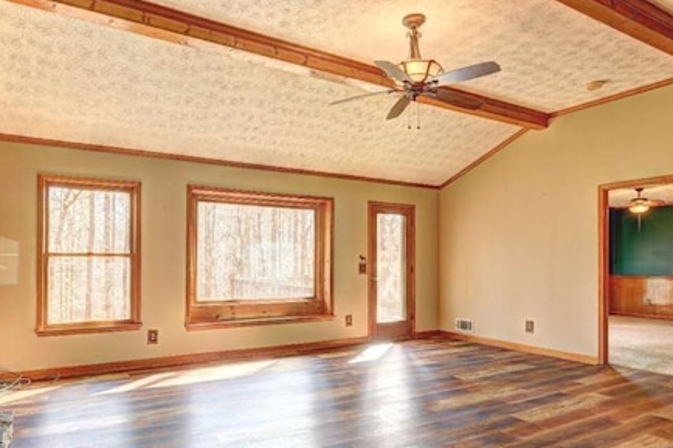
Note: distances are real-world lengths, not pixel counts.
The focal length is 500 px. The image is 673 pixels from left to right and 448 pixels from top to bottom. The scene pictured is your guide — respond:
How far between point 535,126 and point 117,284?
5145 millimetres

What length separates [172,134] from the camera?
5.03 meters

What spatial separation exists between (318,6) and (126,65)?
66.8 inches

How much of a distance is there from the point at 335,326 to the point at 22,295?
367 cm

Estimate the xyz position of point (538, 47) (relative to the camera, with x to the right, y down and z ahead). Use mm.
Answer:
(1647, -1441, 4274)

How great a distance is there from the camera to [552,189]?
6.25 meters

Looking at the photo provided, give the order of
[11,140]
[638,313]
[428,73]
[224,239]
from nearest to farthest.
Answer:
[428,73]
[11,140]
[224,239]
[638,313]

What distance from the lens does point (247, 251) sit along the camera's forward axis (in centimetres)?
610

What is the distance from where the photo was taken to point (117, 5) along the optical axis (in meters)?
3.16

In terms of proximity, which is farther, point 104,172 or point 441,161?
point 441,161

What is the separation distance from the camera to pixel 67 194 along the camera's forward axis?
4.88 meters

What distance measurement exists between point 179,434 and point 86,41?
292 centimetres

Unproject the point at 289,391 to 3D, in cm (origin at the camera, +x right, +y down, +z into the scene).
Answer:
(-43, 150, 434)

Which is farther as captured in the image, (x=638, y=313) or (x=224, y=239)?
(x=638, y=313)

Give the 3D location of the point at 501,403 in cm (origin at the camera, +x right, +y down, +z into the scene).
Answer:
(134, 147, 407)

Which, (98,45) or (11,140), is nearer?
(98,45)

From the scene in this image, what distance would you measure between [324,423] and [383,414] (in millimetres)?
494

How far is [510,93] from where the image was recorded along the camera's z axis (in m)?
5.38

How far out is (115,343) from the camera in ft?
16.1

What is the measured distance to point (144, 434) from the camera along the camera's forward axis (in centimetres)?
316

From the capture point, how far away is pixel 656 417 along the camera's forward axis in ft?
12.6

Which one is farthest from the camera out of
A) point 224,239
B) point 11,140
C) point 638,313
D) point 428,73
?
point 638,313

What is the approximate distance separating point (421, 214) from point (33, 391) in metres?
5.40
